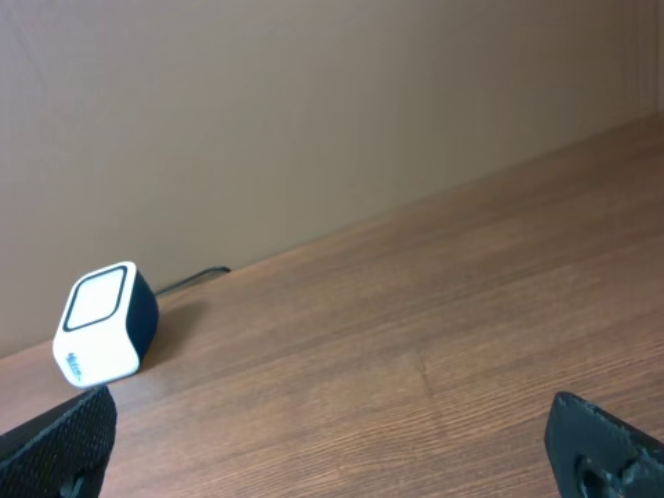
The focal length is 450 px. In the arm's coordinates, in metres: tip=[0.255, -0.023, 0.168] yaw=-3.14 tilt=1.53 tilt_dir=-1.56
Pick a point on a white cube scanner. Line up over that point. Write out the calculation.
White cube scanner: at (105, 332)
Where the gripper would land: below the picture
Offset right in the picture ≈ -0.295 m
Offset up in the picture ≈ 0.306 m
Picture right, in the arm's axes = (cos(yaw), sin(yaw)) = (cos(-3.14), sin(-3.14)) = (-1.000, -0.002)
Picture up, in the arm's axes = (-sin(yaw), cos(yaw)) = (0.002, -1.000)
Move = offset right × picture right + offset up × picture up = -0.295 × (-1.000, -0.002) + 0.306 × (0.002, -1.000) = (0.296, -0.305) m
New position = tip + move = (0.255, -0.023) + (0.296, -0.305) = (0.551, -0.328) m
Length of the move = √(0.296² + (-0.305)²) = 0.425 m
Lined up before moving (within 0.02 m)? 0.425 ≥ 0.02, so no
